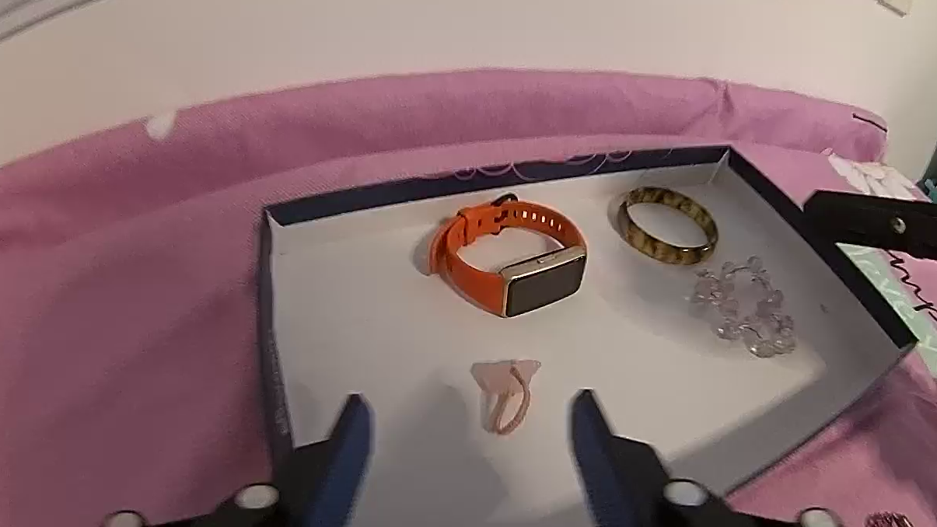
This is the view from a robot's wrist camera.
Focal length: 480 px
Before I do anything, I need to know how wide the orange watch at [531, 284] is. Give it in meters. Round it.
about 0.07 meters
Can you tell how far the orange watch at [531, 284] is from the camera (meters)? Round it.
about 0.20 meters
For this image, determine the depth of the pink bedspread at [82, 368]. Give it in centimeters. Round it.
about 17 centimeters
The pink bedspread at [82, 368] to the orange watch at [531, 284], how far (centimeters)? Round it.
about 21 centimeters
